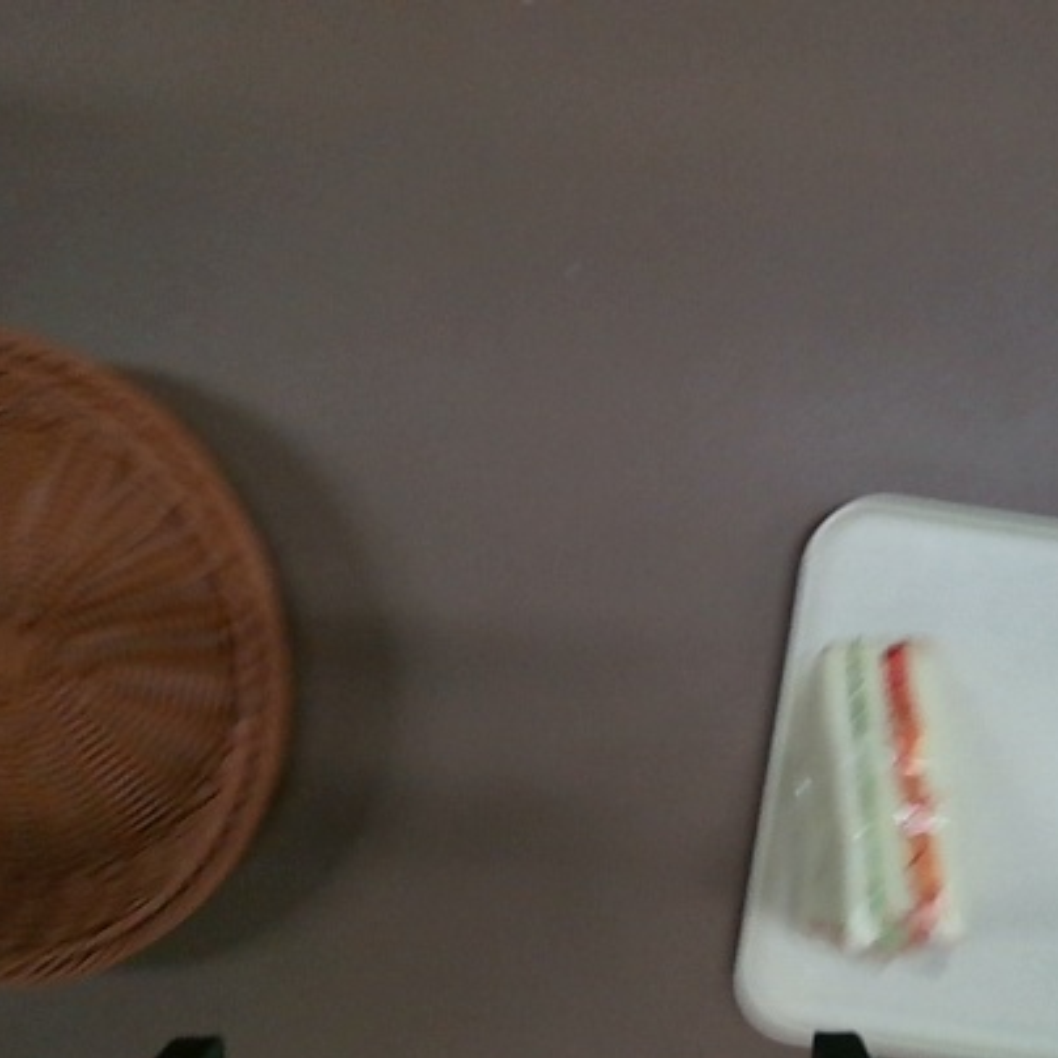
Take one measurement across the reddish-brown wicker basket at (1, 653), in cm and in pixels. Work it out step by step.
True span: about 28.0 cm
Edges: (56, 349), (56, 978)
Span in the image = 978 - 349 = 629 px
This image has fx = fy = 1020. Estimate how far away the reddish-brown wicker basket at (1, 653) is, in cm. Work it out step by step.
Distance from the camera = focal length * true span / span in the image = 1020 * 28.0 / 629 = 45.4 cm
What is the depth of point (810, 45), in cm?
45.4
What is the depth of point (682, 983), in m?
0.509
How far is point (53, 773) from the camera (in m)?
0.490
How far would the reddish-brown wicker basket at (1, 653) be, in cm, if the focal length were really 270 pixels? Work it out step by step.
Distance from the camera = focal length * true span / span in the image = 270 * 28.0 / 629 = 12.0 cm
